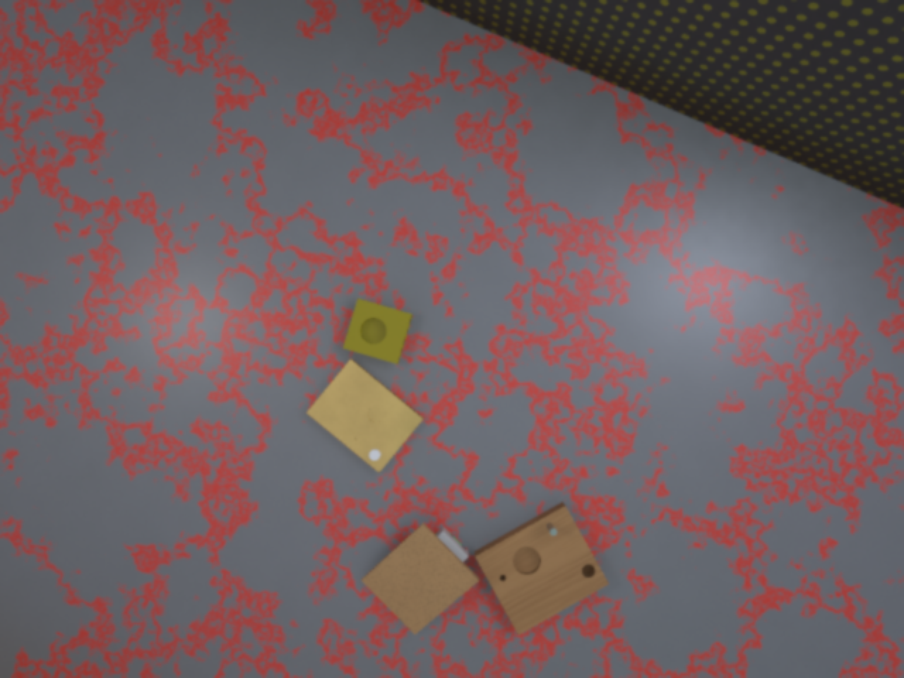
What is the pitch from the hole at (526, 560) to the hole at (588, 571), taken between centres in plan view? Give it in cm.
8.4 centimeters
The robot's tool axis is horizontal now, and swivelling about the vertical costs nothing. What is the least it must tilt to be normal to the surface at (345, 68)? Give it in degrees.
90 degrees
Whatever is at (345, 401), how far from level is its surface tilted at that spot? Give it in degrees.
0 degrees
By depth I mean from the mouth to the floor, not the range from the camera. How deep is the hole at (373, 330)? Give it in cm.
1.2 centimeters
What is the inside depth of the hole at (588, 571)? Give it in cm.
1.9 centimeters
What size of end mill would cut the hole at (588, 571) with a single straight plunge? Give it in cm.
1.8 centimeters
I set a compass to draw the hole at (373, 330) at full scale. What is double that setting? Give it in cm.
3.6 centimeters
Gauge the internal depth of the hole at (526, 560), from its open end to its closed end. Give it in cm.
1.0 centimeters
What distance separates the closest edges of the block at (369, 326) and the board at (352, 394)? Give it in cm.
1.1 centimeters
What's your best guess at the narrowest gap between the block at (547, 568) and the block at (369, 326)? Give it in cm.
27.7 centimeters
